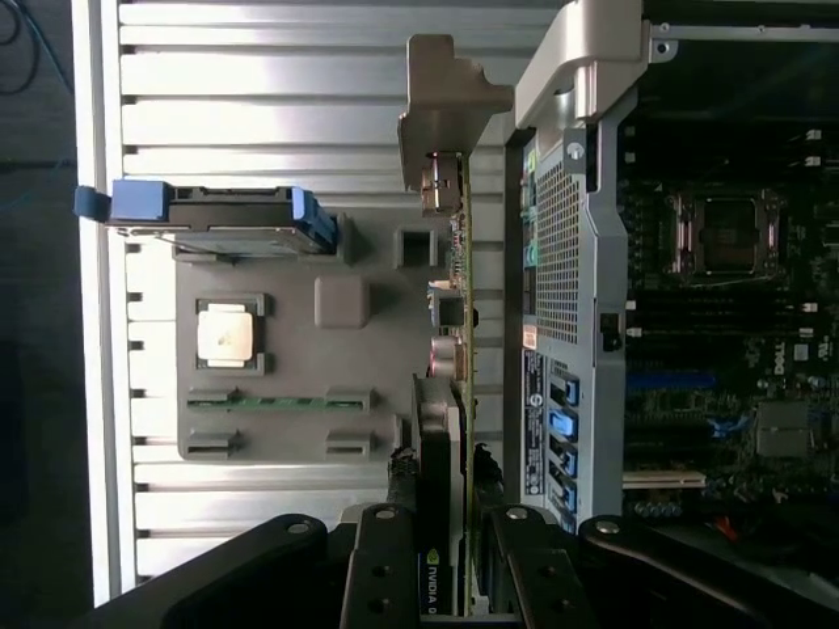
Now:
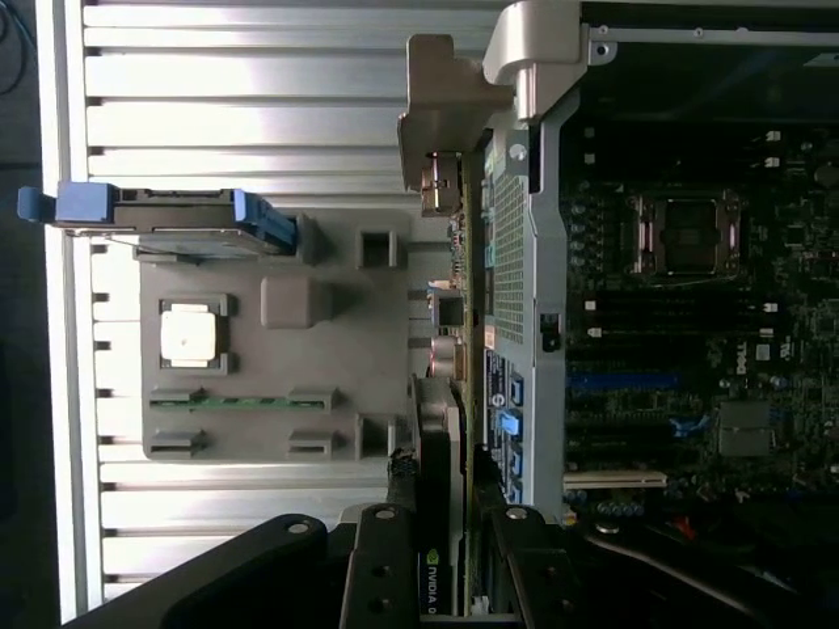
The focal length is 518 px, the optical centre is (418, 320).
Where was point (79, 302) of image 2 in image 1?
[114, 301]
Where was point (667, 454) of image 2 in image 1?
[705, 454]
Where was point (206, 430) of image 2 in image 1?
[242, 431]
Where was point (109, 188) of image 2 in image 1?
[164, 186]
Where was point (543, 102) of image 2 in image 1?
[603, 101]
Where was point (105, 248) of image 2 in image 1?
[139, 247]
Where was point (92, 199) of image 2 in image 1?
[148, 198]
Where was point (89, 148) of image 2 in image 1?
[124, 147]
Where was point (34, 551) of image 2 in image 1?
[46, 551]
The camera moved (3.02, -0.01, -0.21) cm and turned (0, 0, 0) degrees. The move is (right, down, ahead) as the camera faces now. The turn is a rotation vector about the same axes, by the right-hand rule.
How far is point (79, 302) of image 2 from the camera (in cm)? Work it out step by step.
Same point in image 1: (114, 301)
Lens distortion: small
With the camera's turn undone = (114, 301) rotated by (0, 0, 0) degrees = (114, 301)
Shift in x = 114 - 79 = 35 px
Pixels from centre = 114 - 418 = -304 px
Depth = (focal length × move right - pixels from centre × move ahead) / shift = (518 × 3.02 - (-304) × (-0.21)) / 35 = (1564.36 - 63.84) / 35 = 1500.52 / 35 = 42.9 cm
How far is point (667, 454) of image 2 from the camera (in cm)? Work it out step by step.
Same point in image 1: (705, 454)
Lens distortion: small
With the camera's turn undone = (705, 454) rotated by (0, 0, 0) degrees = (705, 454)
Shift in x = 705 - 667 = 38 px
Pixels from centre = 705 - 418 = 287 px
Depth = (focal length × move right - pixels from centre × move ahead) / shift = (518 × 3.02 - 287 × (-0.21)) / 38 = (1564.36 - (-60.27)) / 38 = 1624.63 / 38 = 42.8 cm
